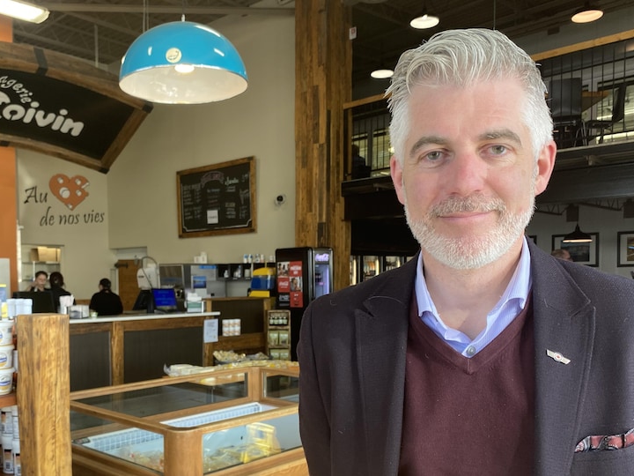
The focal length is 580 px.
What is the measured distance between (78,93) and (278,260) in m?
3.56

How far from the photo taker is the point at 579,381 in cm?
108

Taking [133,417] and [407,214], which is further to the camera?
[133,417]

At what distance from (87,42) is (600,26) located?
9.54 meters

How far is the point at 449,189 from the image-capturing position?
44.8 inches

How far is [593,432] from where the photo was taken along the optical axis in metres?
1.07

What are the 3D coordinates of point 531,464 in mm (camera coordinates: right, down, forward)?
(386, 410, 1069)

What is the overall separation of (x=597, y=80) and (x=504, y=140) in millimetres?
10322

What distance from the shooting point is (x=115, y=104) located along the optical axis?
645 cm

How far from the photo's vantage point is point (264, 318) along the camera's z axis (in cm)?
830

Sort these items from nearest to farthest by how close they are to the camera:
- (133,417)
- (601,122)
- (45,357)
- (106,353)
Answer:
(45,357), (133,417), (106,353), (601,122)

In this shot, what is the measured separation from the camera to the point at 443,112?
115 cm

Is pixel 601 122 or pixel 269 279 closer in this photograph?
pixel 601 122

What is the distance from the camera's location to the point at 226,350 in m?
7.41

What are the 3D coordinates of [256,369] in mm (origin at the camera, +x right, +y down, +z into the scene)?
(-377, 819, 3567)

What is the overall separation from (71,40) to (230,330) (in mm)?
7459

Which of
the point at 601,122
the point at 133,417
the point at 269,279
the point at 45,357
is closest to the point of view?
the point at 45,357

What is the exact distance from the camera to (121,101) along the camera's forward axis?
21.0ft

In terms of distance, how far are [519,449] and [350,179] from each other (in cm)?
782

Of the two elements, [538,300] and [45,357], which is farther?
[45,357]

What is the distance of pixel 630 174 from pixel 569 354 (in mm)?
6490

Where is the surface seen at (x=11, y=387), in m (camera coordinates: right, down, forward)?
(-1.15, 0.56, 2.10)

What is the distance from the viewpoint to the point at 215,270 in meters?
9.76
